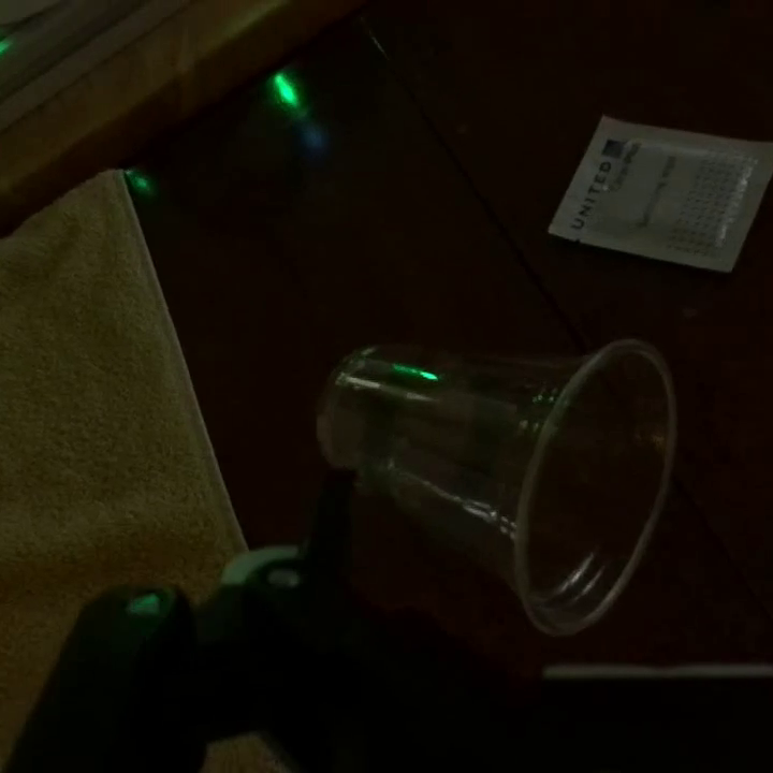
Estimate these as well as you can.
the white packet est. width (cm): 7.8
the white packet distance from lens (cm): 32.5
